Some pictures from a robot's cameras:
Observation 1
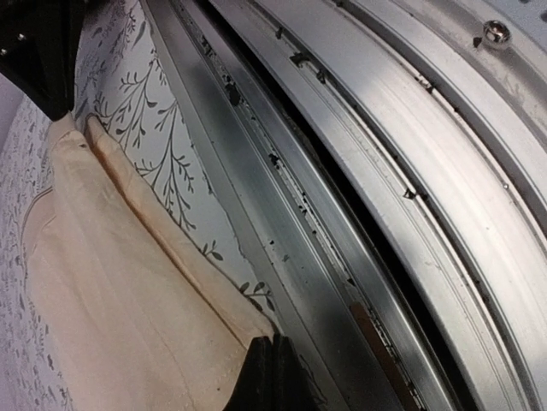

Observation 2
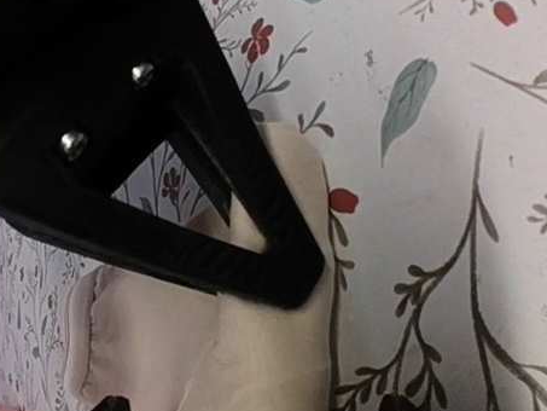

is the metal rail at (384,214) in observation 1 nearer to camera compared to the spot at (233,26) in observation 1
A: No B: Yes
B: Yes
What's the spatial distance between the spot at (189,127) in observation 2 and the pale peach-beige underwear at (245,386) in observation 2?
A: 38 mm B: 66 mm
B: 66 mm
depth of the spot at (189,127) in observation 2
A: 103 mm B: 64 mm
A: 103 mm
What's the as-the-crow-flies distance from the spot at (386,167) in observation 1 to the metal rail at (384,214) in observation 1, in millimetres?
15 mm.
